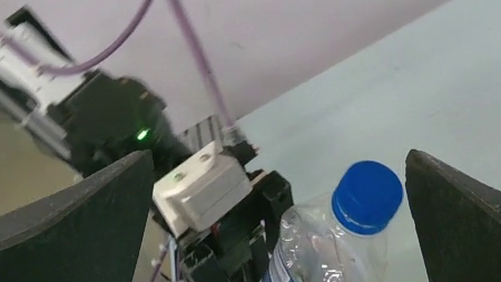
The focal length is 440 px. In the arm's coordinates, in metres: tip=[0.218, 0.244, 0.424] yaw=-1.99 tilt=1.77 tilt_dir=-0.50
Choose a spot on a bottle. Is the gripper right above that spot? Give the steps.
Bottle: pixel (327, 262)
Going straight down, the gripper lands: below the image
Gap right in the image ≈ -0.021 m
Gap up in the image ≈ 0.030 m
Image right, in the arm's axes = (cos(yaw), sin(yaw)) = (cos(-1.99), sin(-1.99)) = (-0.407, -0.913)
Image up, in the arm's axes = (-sin(yaw), cos(yaw)) = (0.913, -0.407)
Move = gap right × image right + gap up × image up = -0.021 × (-0.407, -0.913) + 0.030 × (0.913, -0.407) = (0.036, 0.007) m
Target = tip + move = (0.218, 0.244) + (0.036, 0.007) = (0.254, 0.251) m
Distance to move = √(0.036² + 0.007²) = 0.037 m
Lined up (within 0.02 m)? 0.037 ≥ 0.02, so no
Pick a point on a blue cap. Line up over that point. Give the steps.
Blue cap: pixel (367, 198)
Going straight down, the gripper lands: below the image
Gap right in the image ≈ 0.016 m
Gap up in the image ≈ 0.027 m
Image right, in the arm's axes = (cos(yaw), sin(yaw)) = (cos(-1.99), sin(-1.99)) = (-0.407, -0.913)
Image up, in the arm's axes = (-sin(yaw), cos(yaw)) = (0.913, -0.407)
Move = gap right × image right + gap up × image up = 0.016 × (-0.407, -0.913) + 0.027 × (0.913, -0.407) = (0.018, -0.026) m
Target = tip + move = (0.218, 0.244) + (0.018, -0.026) = (0.236, 0.218) m
Distance to move = √(0.018² + (-0.026)²) = 0.032 m
Lined up already (within 0.02 m)? 0.032 ≥ 0.02, so no
